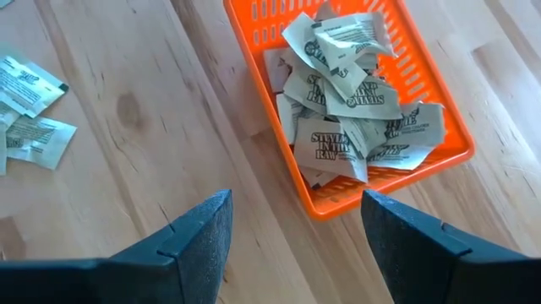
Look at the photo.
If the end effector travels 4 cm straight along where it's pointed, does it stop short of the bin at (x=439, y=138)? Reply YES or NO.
YES
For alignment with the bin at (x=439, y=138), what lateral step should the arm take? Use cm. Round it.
right by 9 cm
